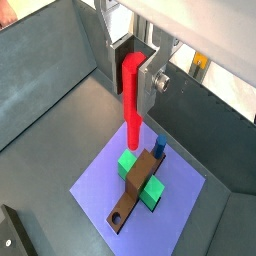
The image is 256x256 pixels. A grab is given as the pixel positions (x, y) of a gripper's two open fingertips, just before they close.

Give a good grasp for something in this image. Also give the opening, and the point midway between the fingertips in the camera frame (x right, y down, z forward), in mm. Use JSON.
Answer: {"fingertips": [[120, 178], [141, 201]], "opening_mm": 53, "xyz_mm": [11, 93, 312]}

